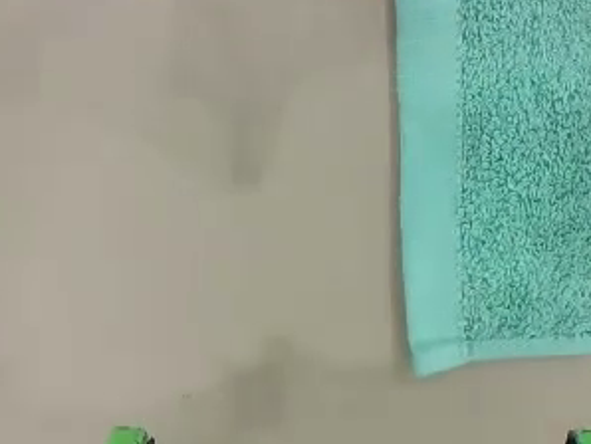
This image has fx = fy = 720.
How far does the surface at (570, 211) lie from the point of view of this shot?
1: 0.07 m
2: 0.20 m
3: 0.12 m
2
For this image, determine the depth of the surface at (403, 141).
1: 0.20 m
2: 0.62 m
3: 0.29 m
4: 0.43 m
1
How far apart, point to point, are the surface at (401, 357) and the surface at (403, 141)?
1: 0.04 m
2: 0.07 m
2
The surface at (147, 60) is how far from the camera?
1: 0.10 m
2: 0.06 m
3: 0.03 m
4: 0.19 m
4
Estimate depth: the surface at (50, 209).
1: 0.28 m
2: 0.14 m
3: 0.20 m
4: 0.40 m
3
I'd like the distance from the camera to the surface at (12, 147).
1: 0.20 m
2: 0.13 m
1
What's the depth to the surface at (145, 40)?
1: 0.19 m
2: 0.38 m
1
